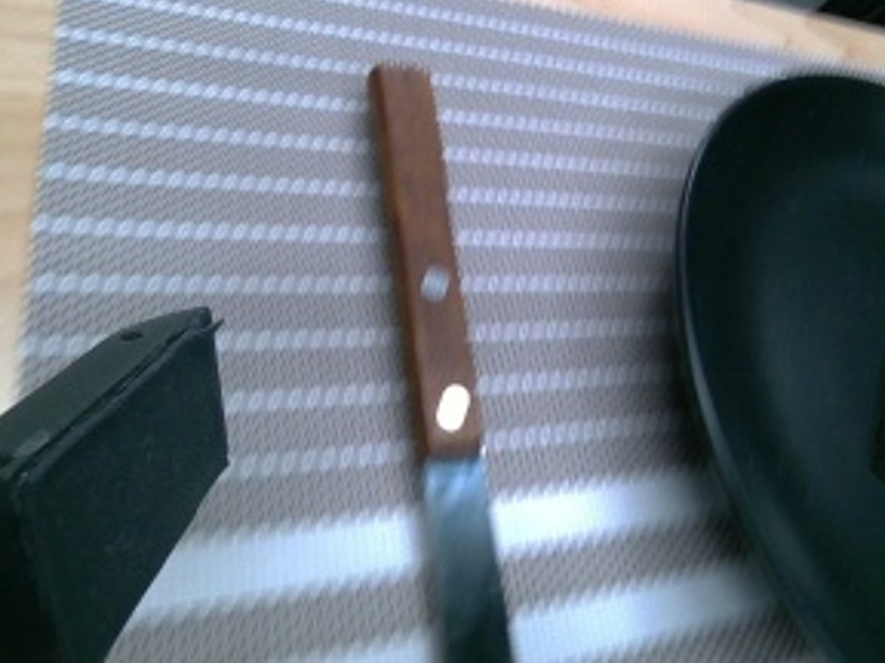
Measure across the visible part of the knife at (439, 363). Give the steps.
True size ≈ 1.4 cm
Opposite edges: (409, 368), (473, 359)
Size in pixels = √((473 - 409)² + (368 - 359)²) = 65 px
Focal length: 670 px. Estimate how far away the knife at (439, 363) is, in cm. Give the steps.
Distance = focal length · true size / size in pixels = 670 · 1.4 / 65 = 14.4 cm
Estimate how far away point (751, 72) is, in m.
0.250
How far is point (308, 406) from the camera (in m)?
0.138
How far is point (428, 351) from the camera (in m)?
0.145
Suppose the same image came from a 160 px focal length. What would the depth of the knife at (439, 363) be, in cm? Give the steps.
Distance = focal length · true size / size in pixels = 160 · 1.4 / 65 = 3.4 cm
